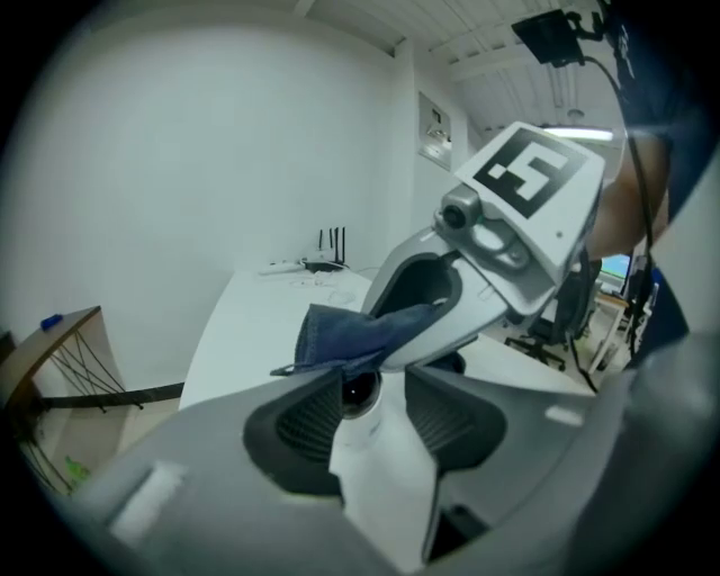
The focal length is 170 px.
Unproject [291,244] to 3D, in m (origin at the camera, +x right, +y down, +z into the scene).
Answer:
(-0.437, -0.241, 0.926)

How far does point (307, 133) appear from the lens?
74.7 cm

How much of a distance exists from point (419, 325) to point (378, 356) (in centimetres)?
3.7

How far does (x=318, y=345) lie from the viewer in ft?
0.358

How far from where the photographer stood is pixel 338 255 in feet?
2.775

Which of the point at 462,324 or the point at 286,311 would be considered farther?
the point at 286,311

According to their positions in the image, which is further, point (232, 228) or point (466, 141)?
point (466, 141)

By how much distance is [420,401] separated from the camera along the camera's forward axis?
6.6cm

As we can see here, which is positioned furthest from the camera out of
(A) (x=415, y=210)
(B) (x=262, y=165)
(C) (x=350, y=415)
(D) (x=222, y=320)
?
(A) (x=415, y=210)

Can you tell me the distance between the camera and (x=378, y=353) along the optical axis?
0.389 feet

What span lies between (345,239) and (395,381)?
3.307 ft

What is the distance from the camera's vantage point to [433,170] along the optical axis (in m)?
1.103

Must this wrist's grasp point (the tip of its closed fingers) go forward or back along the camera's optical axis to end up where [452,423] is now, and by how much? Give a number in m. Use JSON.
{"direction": "back", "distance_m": 0.064}

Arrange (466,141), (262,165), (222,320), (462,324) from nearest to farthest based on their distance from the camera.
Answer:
(462,324), (222,320), (262,165), (466,141)

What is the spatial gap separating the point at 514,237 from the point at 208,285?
3.685ft

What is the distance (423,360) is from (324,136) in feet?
3.977

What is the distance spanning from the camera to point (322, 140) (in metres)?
0.805

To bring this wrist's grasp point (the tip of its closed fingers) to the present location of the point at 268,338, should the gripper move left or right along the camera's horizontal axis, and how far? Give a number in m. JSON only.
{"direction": "left", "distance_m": 0.221}

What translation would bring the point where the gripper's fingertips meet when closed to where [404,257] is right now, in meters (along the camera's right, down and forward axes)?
(0.023, -0.077, 0.028)

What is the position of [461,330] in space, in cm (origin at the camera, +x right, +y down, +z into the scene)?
(6.3, 2.9, 10.1)

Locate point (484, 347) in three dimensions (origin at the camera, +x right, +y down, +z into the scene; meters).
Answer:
(0.253, 0.132, 0.309)

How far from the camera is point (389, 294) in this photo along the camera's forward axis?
137mm

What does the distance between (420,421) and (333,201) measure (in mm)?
1118

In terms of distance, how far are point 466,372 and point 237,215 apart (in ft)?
3.547

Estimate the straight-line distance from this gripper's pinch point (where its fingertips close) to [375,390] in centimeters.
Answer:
4.8

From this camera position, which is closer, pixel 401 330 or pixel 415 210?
pixel 401 330

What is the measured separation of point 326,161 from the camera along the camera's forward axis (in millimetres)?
873
